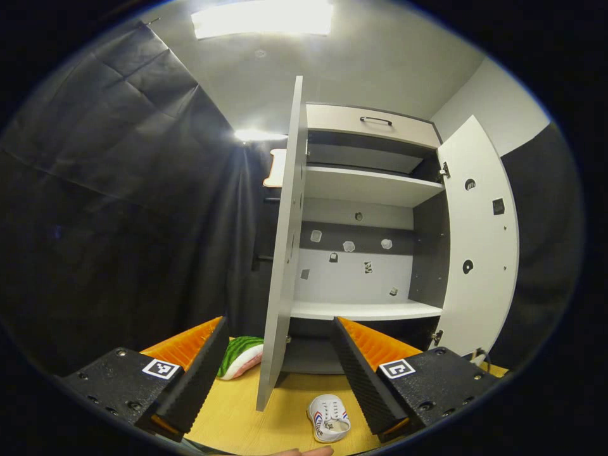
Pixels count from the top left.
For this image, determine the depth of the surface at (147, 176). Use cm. Close to 46.6 centimetres.
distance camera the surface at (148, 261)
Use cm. Approximately 49.8 centimetres.
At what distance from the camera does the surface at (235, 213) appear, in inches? Close to 42.8 inches.
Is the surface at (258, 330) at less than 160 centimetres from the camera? yes
